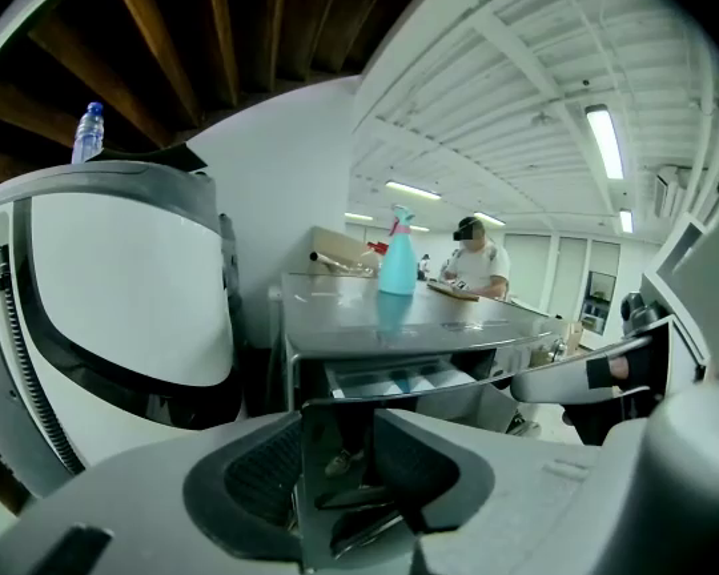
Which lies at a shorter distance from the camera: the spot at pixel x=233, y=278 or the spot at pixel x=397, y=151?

the spot at pixel x=233, y=278

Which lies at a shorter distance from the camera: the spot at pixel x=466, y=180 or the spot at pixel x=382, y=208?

the spot at pixel x=466, y=180

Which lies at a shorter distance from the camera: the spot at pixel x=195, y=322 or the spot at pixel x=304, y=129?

the spot at pixel x=195, y=322

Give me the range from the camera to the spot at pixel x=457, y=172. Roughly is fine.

10ft

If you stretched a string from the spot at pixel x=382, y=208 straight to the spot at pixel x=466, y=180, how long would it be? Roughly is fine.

7ft

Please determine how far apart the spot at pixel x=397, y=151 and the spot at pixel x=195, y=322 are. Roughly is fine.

11ft

